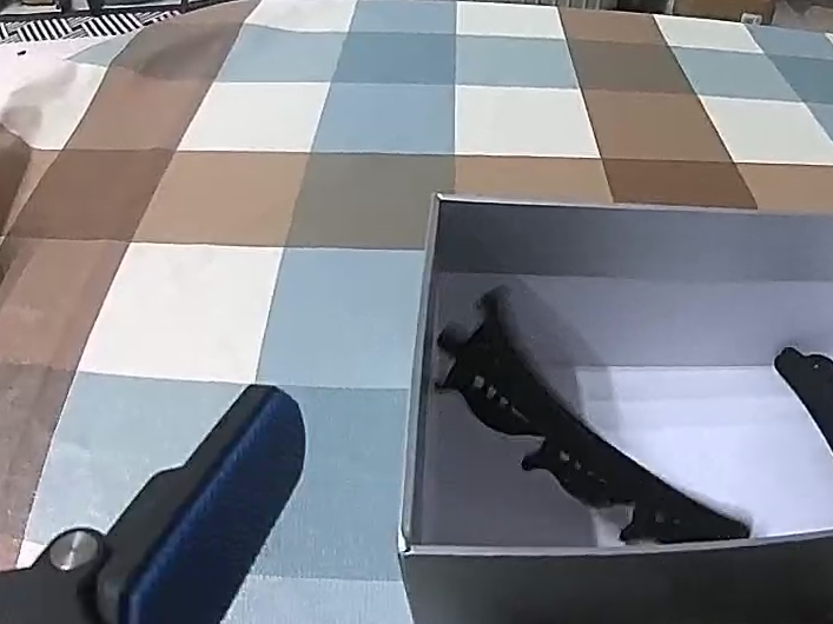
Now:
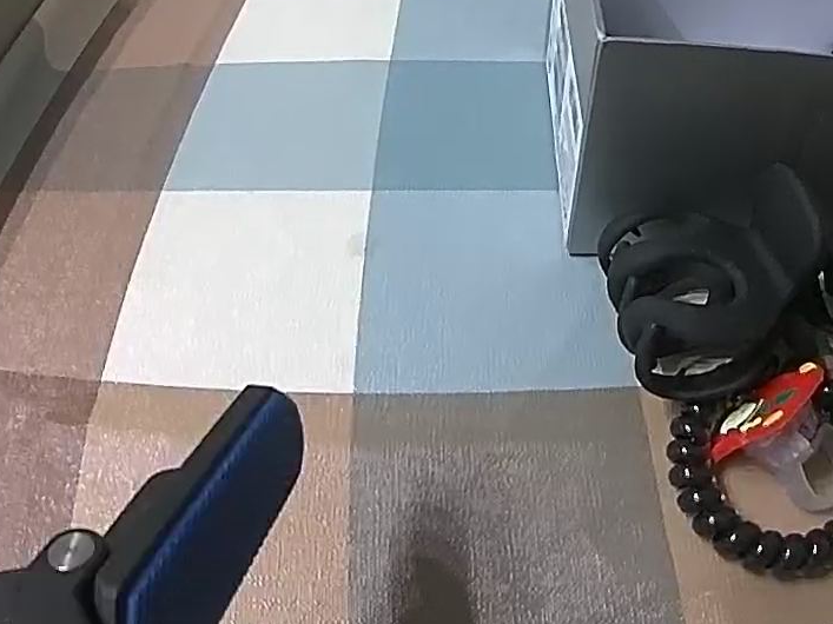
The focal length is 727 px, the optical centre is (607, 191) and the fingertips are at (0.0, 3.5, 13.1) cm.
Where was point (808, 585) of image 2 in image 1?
out of view
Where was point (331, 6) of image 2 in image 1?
[202, 293]
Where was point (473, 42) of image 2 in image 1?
[343, 358]
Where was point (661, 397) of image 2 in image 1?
out of view
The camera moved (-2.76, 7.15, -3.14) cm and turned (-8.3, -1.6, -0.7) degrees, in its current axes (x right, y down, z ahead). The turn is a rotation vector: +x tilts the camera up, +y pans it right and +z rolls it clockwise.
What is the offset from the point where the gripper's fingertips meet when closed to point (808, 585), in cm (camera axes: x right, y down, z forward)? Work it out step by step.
In image 1: out of view, so can't triangulate
Depth by eye ≈ 12.8 cm
Right of the camera ≈ 4.1 cm
Down from the camera ≈ 8.0 cm
From the fingertips = (right, down, depth) - fingertips = (4.1, 8.0, 12.8) - (0.0, 3.5, 13.1) = (4.1, 4.5, -0.3) cm
Would closing now pinch that exact spot? no
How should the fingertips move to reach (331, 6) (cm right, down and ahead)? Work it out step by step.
In image 1: (202, 293)
Lens distortion: too large to triangulate
Depth by eye ≈ 25.5 cm
Right of the camera ≈ -10.5 cm
Down from the camera ≈ -7.0 cm
From the fingertips = (right, down, depth) - fingertips = (-10.5, -7.0, 25.5) - (0.0, 3.5, 13.1) = (-10.5, -10.5, 12.4) cm
Would closing now pinch that exact spot? no
